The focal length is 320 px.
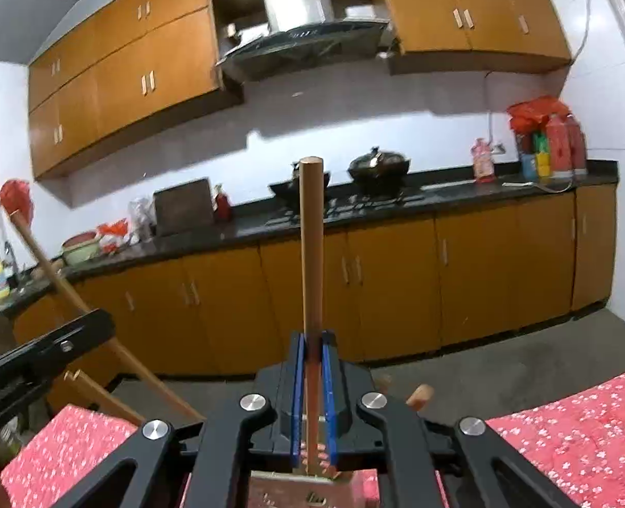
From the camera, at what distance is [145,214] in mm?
1829

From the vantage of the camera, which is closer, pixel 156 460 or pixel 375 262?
pixel 156 460

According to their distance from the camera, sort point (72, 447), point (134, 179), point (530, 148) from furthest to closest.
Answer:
point (134, 179) > point (530, 148) > point (72, 447)

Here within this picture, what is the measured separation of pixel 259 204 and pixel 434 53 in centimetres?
129.7

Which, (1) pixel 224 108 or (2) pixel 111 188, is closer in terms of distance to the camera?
(1) pixel 224 108

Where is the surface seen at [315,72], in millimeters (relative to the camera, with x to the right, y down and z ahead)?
(17, -1065, 1637)

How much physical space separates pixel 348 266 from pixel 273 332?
0.47 m

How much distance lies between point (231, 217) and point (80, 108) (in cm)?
125.9

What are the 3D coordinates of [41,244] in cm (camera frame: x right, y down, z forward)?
(-195.6, -8.3, 166.5)

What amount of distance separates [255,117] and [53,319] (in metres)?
1.62

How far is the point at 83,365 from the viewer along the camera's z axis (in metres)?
1.36

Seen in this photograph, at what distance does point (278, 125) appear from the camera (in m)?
1.73

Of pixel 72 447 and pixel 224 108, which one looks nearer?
pixel 72 447

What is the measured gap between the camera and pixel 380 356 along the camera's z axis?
143.5cm

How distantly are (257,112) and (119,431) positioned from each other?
1.75 meters

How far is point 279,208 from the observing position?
178.9cm

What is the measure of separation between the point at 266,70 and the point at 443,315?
1.56 meters

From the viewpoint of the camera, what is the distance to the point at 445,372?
128.4cm

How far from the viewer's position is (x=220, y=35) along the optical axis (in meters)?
1.36

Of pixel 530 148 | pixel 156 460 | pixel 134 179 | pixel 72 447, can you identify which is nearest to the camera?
pixel 156 460

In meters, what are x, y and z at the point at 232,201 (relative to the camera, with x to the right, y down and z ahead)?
(-0.484, -0.321, 1.862)

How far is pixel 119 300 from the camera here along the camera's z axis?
148.0cm

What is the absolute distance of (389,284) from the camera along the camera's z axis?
4.344ft
